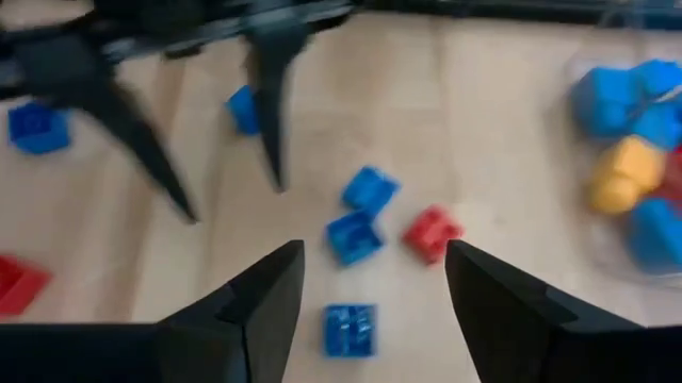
Determine the axial distance between the fingertips and the small red block at (434, 229). Round it.
=> 13 cm
what's the forward distance to the blue single-stud block at (38, 123) from the fingertips along the gripper's pointing direction
Round it.
=> 16 cm
How far ahead along the tool axis is the small blue block at (348, 318) from the TCP? Round it.
=> 8 cm
